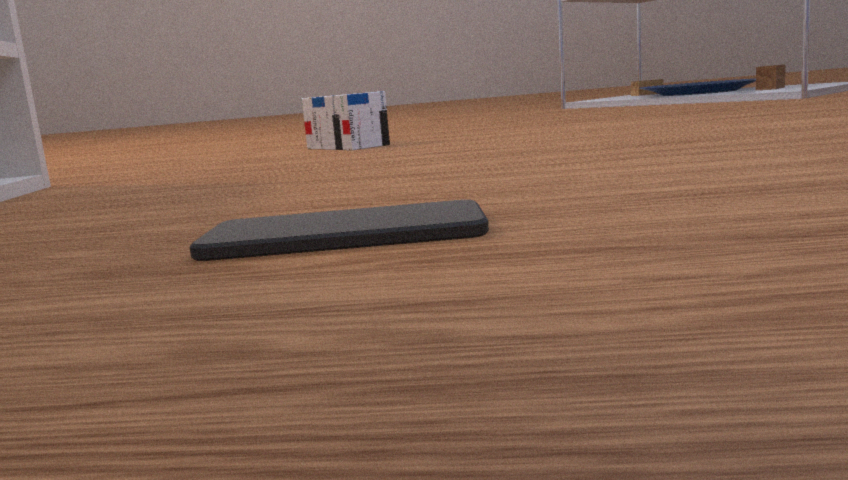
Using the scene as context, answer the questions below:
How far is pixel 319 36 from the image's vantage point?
3.669 meters

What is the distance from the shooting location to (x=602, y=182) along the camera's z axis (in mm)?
470

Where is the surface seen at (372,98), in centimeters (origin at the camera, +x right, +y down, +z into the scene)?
(-6.9, -18.9, 93.3)

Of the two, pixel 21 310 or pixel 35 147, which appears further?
pixel 35 147

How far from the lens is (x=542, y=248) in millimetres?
301

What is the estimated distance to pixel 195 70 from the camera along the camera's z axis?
12.324 feet

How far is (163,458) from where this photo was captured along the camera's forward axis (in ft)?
0.483

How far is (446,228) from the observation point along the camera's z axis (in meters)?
0.331

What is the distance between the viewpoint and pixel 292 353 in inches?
7.95

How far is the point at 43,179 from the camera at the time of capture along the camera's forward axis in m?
0.762

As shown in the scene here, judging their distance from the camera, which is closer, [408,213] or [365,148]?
[408,213]

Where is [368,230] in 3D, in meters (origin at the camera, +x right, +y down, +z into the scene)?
(-0.026, -0.004, 0.332)

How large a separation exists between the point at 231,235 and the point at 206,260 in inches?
0.81

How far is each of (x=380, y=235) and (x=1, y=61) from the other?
0.612m

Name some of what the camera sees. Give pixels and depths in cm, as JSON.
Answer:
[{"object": "phone", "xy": [341, 230], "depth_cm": 33.6}]

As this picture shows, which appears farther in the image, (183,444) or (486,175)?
(486,175)

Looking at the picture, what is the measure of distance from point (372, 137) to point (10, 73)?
421 millimetres

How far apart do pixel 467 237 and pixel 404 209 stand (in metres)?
0.059
